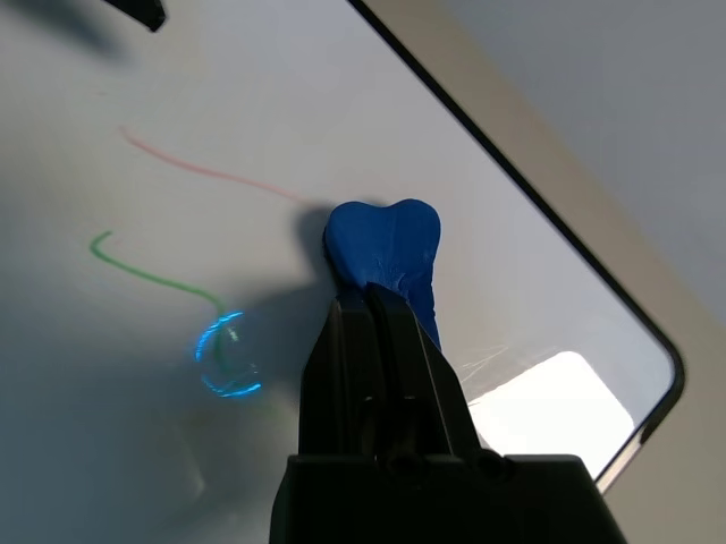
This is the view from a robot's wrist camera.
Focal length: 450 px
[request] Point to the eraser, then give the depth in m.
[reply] 386,253, 0.15 m
